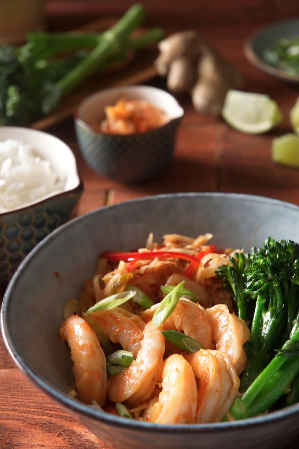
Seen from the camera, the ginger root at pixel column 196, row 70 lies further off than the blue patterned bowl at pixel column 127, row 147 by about fifteen centimetres.
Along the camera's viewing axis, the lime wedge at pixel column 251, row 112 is seventy-four centimetres out.
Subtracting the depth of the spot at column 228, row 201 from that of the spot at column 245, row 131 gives twenty-two centimetres.
